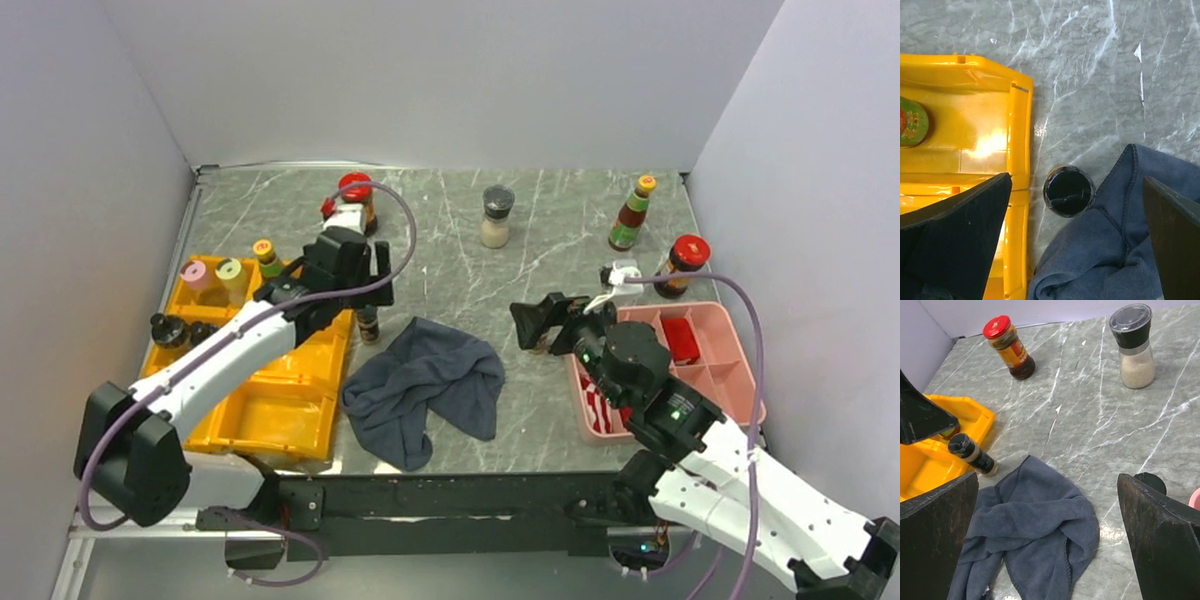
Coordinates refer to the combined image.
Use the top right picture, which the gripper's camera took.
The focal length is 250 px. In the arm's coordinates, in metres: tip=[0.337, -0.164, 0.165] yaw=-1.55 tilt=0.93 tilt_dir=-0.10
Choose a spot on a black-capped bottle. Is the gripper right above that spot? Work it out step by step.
Black-capped bottle: pixel (1068, 191)
Going straight down, the gripper lands at: (1070, 176)
Offset right in the picture ≈ -0.001 m
Offset up in the picture ≈ -0.011 m
Picture right, in the arm's axes = (cos(yaw), sin(yaw)) = (cos(-1.55), sin(-1.55)) = (0.021, -1.000)
Picture up, in the arm's axes = (-sin(yaw), cos(yaw)) = (1.000, 0.021)
Move = offset right * picture right + offset up * picture up = -0.001 * (0.021, -1.000) + (-0.011) * (1.000, 0.021) = (-0.011, 0.001) m
Target = tip + move = (0.337, -0.164) + (-0.011, 0.001) = (0.326, -0.163) m
Distance to move = sqrt((-0.011)^2 + 0.001^2) = 0.011 m
Lined up (within 0.02 m)? 0.011 < 0.02, so yes
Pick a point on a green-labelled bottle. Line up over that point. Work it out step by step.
Green-labelled bottle: pixel (905, 119)
Going straight down, the gripper lands at: (1070, 176)
Offset right in the picture ≈ -0.147 m
Offset up in the picture ≈ 0.049 m
Picture right, in the arm's axes = (cos(yaw), sin(yaw)) = (cos(-1.55), sin(-1.55)) = (0.021, -1.000)
Picture up, in the arm's axes = (-sin(yaw), cos(yaw)) = (1.000, 0.021)
Move = offset right * picture right + offset up * picture up = -0.147 * (0.021, -1.000) + 0.049 * (1.000, 0.021) = (0.046, 0.148) m
Target = tip + move = (0.337, -0.164) + (0.046, 0.148) = (0.383, -0.016) m
Distance to move = sqrt(0.046^2 + 0.148^2) = 0.155 m
Lined up to begin with (within 0.02 m)? 0.155 >= 0.02, so no
